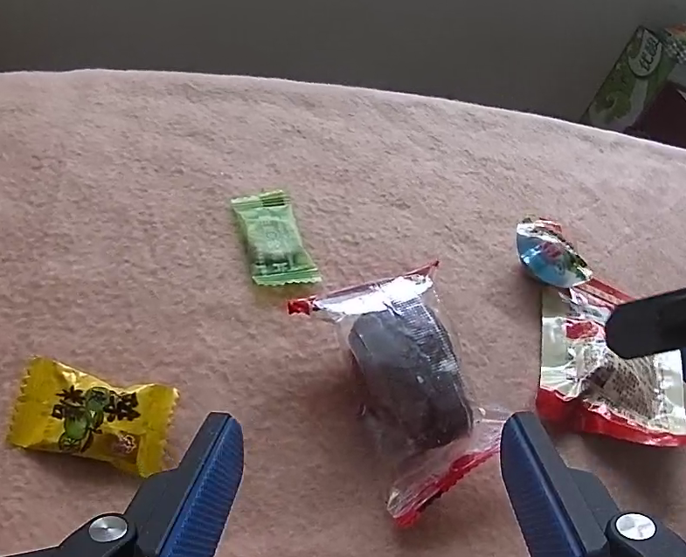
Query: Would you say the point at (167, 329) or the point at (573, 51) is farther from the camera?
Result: That would be the point at (573, 51).
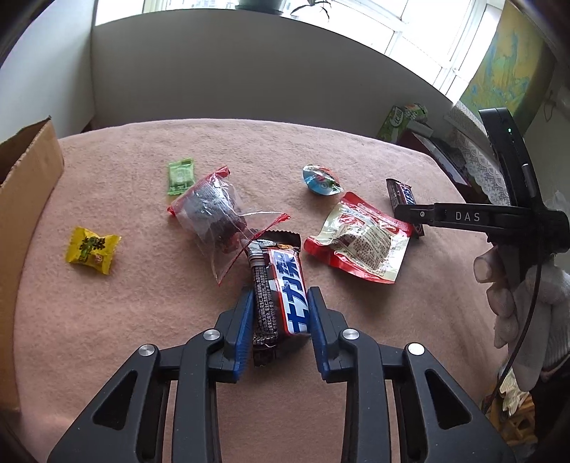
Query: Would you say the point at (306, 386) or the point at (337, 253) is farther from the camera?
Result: That would be the point at (337, 253).
